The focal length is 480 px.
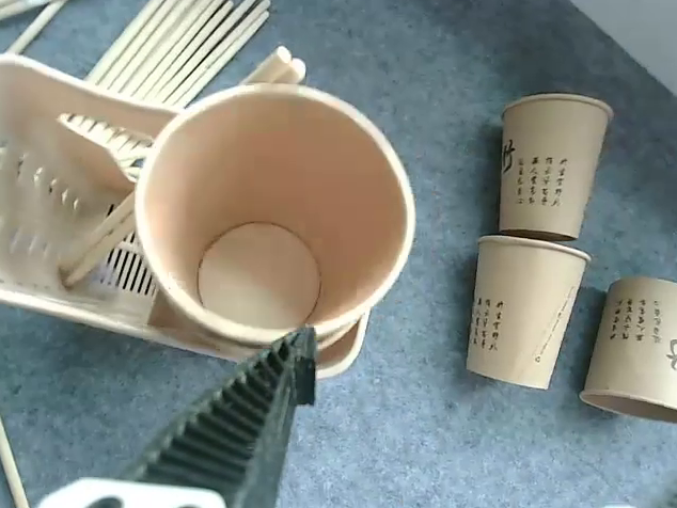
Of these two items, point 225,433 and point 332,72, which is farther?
point 332,72

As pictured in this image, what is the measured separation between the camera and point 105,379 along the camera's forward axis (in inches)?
11.97

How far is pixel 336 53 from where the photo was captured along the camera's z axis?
37.7 cm

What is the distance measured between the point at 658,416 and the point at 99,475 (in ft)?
1.234

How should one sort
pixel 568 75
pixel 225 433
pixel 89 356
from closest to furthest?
pixel 225 433 → pixel 89 356 → pixel 568 75

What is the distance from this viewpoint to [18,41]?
1.094 ft

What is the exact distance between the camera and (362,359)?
1.103 ft

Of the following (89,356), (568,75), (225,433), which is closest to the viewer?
(225,433)

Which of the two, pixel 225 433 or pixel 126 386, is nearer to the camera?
pixel 225 433

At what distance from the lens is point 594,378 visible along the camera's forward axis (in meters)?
0.334

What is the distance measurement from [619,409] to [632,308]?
0.259 feet

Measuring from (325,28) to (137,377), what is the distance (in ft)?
0.950

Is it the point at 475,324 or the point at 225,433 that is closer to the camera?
the point at 225,433

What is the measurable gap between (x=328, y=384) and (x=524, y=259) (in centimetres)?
15.1

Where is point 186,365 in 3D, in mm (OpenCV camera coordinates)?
(-98, 72, 312)

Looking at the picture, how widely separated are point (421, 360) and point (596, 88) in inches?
11.18

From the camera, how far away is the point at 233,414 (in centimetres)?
9.4

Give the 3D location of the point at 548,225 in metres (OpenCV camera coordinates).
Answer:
(0.140, -0.019, 0.324)

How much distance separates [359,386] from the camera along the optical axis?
33.2 cm

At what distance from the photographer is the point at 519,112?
1.109 feet

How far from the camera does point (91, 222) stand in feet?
0.952

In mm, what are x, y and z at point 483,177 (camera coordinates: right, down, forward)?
(114, -60, 383)

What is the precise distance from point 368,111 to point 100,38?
0.199m
